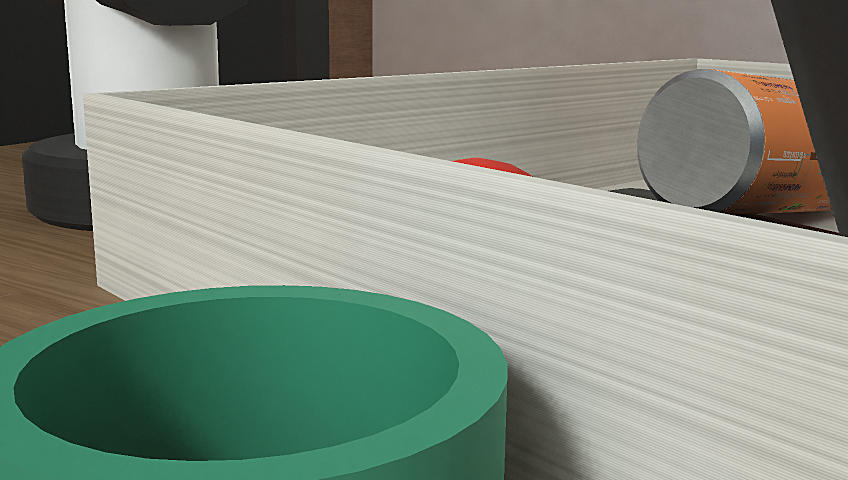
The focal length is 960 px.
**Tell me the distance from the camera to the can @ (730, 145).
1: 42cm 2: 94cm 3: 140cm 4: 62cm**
1

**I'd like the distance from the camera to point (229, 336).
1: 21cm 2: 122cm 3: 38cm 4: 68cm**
1

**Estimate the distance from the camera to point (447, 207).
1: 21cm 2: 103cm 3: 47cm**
1

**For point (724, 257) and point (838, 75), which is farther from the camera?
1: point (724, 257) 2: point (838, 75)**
2

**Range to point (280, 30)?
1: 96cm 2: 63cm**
1

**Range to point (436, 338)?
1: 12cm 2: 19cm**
2

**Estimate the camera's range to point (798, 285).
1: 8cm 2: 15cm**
2

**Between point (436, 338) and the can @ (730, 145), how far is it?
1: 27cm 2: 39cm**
1

